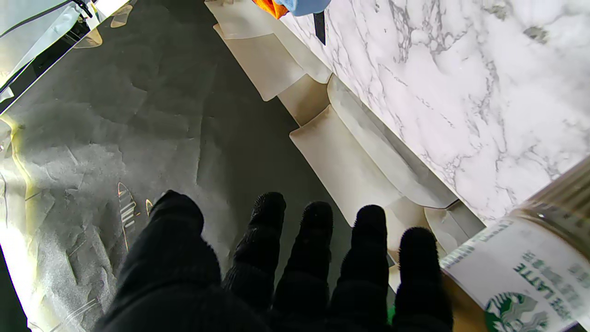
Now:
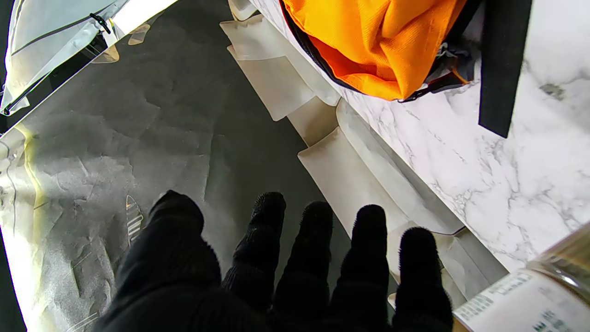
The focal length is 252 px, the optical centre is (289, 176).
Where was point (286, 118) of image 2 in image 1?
[276, 98]
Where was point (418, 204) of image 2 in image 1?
[411, 179]
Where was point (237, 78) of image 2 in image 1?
[224, 58]
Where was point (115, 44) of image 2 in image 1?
[97, 27]
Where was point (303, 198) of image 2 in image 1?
[295, 177]
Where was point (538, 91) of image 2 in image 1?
[522, 36]
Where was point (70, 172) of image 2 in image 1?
[59, 161]
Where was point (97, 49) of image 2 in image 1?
[79, 35]
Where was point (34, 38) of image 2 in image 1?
[13, 25]
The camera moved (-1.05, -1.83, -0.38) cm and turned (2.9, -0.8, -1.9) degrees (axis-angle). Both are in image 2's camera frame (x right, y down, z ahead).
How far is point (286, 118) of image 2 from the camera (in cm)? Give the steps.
In image 1: (276, 98)
Lens distortion: small
Without the rotation = (276, 98) rotated by (-2.9, 0.8, 1.9) degrees = (282, 111)
Disparity in y = 111 - 118 = -7 px, too small to triangulate
Depth by eye ≈ 75.0 cm
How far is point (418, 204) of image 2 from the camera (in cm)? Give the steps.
In image 1: (411, 179)
Lens distortion: small
Without the rotation = (411, 179) rotated by (-2.9, 0.8, 1.9) degrees = (415, 196)
Disparity in y = 196 - 204 = -8 px, too small to triangulate
Depth by eye ≈ 59.6 cm
